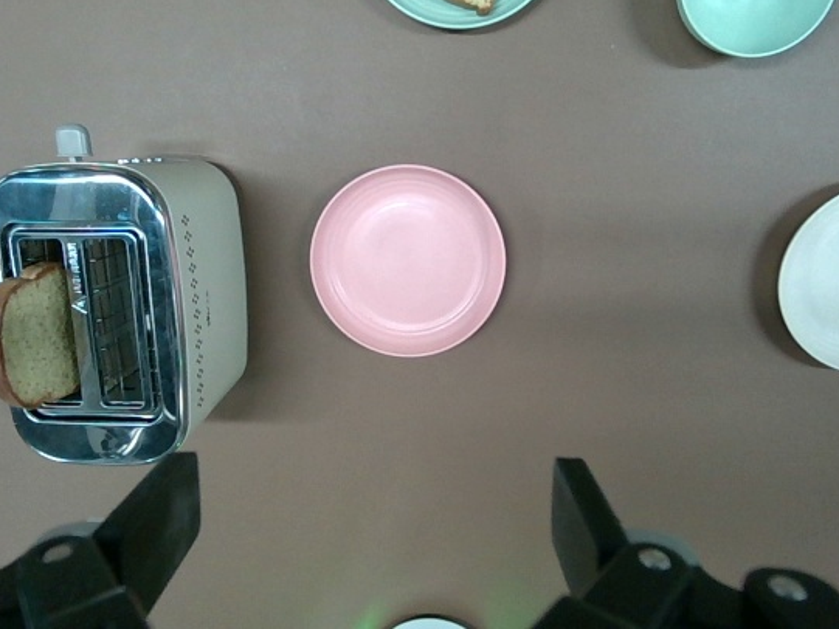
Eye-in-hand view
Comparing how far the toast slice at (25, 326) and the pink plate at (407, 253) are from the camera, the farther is the pink plate.
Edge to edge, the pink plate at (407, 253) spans 20.0 centimetres.
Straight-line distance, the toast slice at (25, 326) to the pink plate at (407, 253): 34.3 centimetres.
